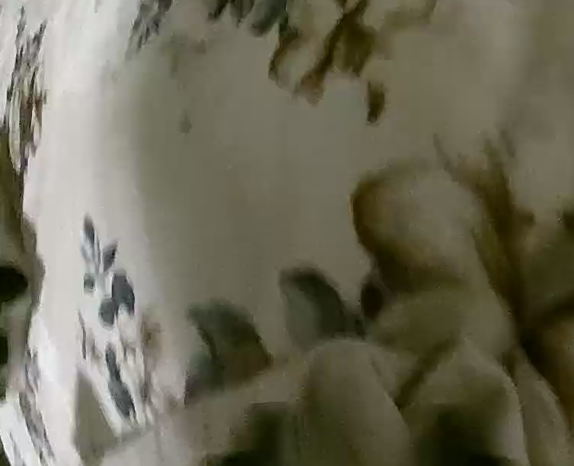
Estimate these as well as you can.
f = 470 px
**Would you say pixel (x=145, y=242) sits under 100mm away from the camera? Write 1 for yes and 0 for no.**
0

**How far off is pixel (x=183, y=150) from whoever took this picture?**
About 227mm.

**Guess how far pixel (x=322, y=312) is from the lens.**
About 176mm.

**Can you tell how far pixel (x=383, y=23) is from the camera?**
About 153mm.

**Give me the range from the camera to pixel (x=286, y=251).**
About 187mm.

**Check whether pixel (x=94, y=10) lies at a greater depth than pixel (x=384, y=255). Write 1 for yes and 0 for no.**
1

